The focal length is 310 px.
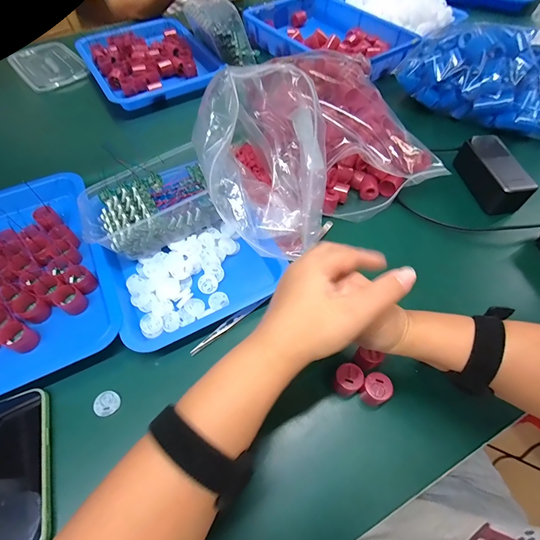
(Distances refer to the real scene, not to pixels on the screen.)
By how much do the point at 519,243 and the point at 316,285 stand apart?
412 millimetres

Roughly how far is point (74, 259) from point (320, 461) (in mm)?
409

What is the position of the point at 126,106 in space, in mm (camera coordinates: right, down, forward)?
(-303, -345, 655)

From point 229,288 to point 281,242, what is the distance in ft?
0.33

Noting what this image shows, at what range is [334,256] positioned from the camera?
0.25m

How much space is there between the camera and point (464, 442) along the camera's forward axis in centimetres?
32.0

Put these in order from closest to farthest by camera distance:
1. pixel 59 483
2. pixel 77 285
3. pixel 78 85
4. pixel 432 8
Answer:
1. pixel 59 483
2. pixel 77 285
3. pixel 78 85
4. pixel 432 8

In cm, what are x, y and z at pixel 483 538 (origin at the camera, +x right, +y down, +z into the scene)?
(17.3, 21.7, 25.2)

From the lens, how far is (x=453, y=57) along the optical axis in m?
0.59

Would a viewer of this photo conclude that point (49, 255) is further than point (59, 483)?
Yes

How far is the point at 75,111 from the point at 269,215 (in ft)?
2.18

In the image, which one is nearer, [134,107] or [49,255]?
[49,255]

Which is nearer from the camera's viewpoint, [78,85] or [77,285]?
[77,285]

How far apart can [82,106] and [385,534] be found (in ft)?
3.30

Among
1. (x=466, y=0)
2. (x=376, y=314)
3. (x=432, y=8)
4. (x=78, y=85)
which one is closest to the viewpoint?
(x=376, y=314)

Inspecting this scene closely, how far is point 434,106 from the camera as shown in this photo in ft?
2.08

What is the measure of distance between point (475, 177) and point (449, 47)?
27.8 centimetres

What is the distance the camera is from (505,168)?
48.7 centimetres

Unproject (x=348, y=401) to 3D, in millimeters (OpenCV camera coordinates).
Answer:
(88, 149, 351)

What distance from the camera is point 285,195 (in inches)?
18.78

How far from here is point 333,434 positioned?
1.105ft

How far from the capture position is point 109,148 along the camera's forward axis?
0.82 metres

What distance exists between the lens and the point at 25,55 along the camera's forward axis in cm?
79.4
